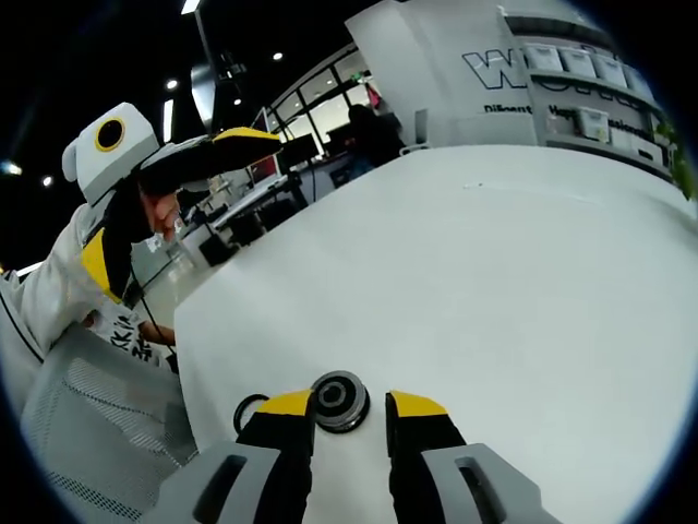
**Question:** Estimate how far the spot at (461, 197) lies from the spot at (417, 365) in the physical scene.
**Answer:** Approx. 342 millimeters.

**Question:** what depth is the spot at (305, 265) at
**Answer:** Approx. 358 millimeters.

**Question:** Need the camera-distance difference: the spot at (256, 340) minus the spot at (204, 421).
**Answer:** Approx. 83 millimeters.

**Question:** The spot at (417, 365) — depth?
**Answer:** Approx. 160 millimeters.

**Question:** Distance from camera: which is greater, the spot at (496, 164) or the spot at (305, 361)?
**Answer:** The spot at (496, 164).

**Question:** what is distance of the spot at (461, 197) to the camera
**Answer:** Approx. 375 millimeters.

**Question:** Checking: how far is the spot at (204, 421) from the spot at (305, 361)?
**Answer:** Approx. 133 millimeters.

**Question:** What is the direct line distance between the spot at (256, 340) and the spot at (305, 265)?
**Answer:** Approx. 148 millimeters.

